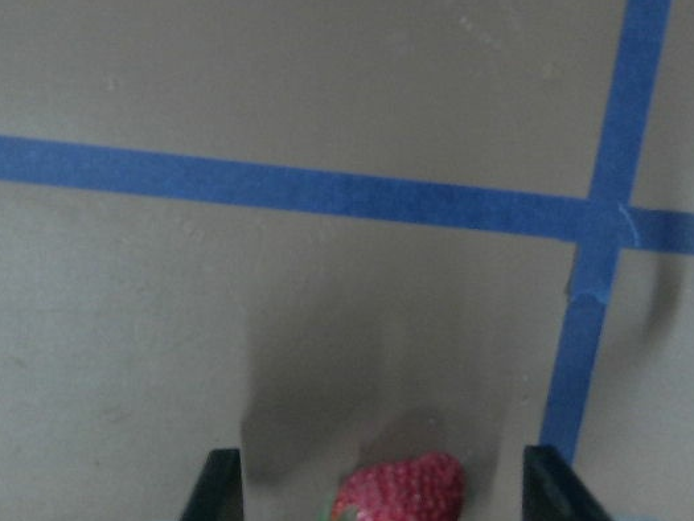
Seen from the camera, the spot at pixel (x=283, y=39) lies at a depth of 0.132 m.
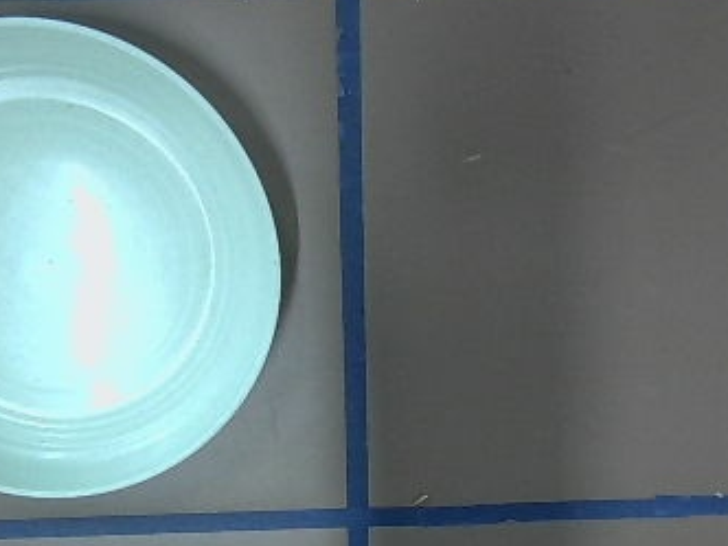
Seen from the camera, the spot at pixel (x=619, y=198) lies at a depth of 0.441 m.
